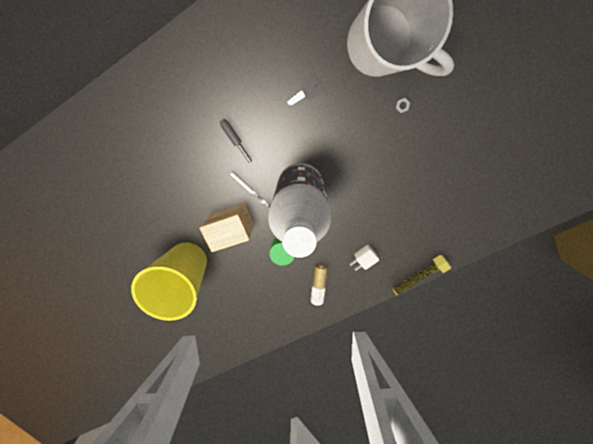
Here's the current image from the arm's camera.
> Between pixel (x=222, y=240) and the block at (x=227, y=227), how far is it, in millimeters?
23 mm
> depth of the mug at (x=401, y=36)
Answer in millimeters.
378 mm
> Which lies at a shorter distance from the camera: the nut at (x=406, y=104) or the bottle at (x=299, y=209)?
the bottle
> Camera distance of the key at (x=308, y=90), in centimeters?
40.4 cm
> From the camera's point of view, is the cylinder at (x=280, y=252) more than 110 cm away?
nope
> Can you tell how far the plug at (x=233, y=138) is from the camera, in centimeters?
41.9 cm
